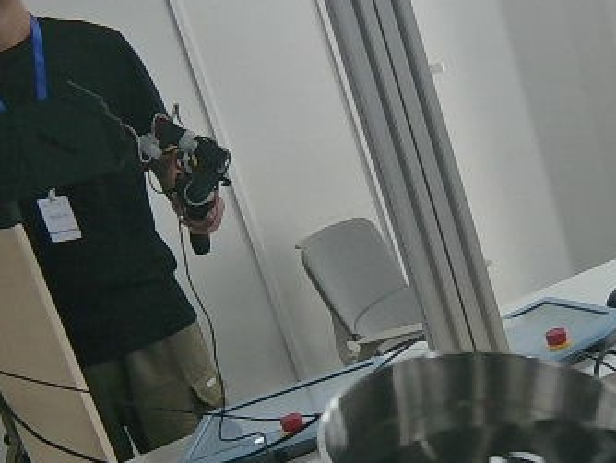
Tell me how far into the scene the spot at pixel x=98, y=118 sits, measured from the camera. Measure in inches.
48.8
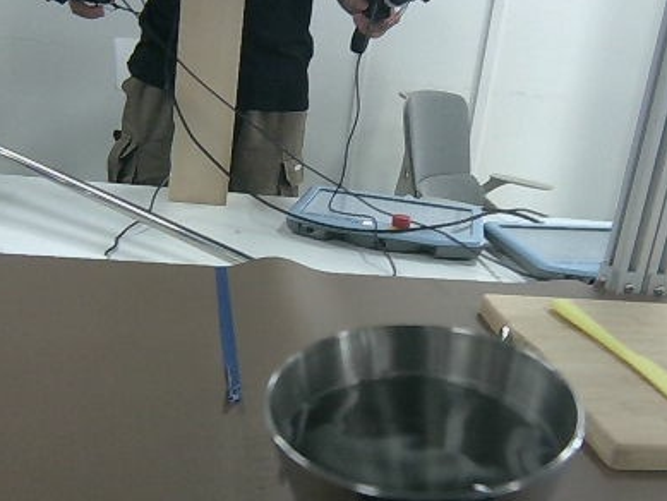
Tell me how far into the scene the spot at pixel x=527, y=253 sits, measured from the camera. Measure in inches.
45.0
